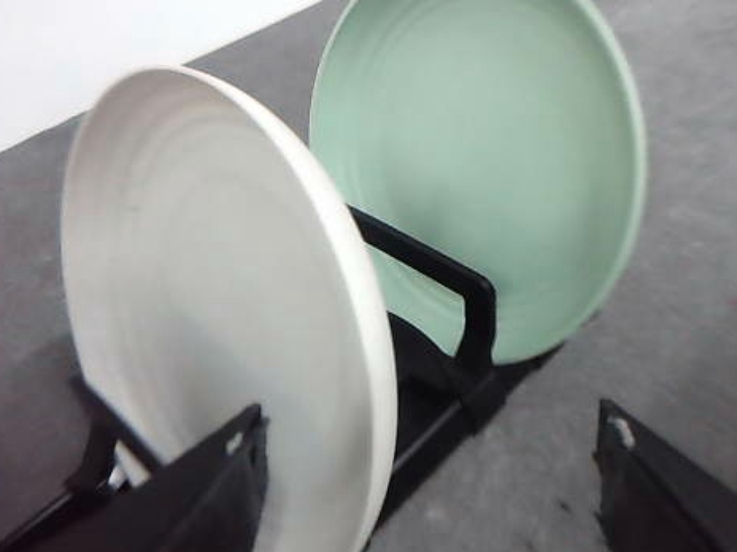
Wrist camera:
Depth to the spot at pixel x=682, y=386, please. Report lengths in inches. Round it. Its depth is about 14 in.
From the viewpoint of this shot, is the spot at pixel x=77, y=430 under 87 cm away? yes
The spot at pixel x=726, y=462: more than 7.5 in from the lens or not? yes
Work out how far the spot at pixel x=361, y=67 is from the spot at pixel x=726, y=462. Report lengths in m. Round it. About 0.27 m.
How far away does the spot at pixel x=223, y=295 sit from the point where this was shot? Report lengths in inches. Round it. Estimated at 12 in.
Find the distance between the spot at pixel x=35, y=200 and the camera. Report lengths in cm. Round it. Roughly 57 cm from the viewpoint.
